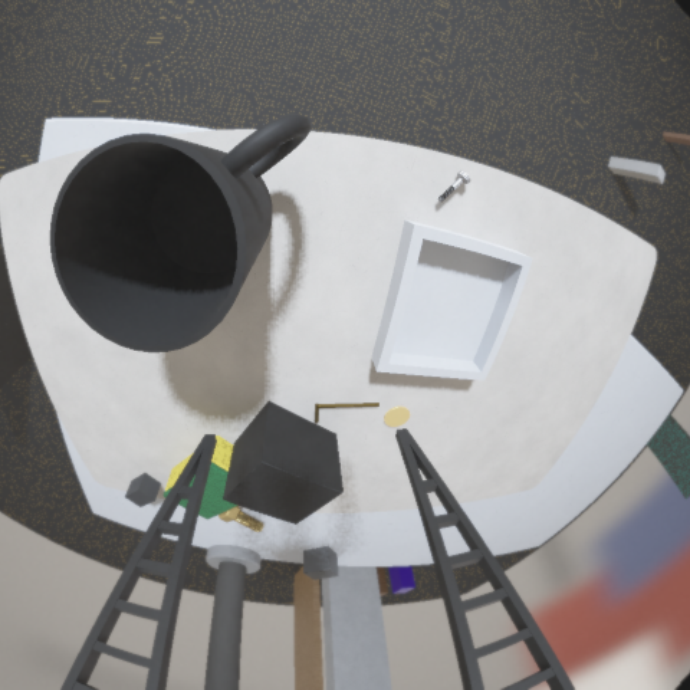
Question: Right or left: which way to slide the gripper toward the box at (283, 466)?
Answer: Left.

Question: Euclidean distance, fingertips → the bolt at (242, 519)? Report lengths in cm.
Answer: 27.7 cm.

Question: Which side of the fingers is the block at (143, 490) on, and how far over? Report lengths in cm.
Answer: 18.2 cm to the left.

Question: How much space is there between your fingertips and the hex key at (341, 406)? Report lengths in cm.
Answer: 13.6 cm.

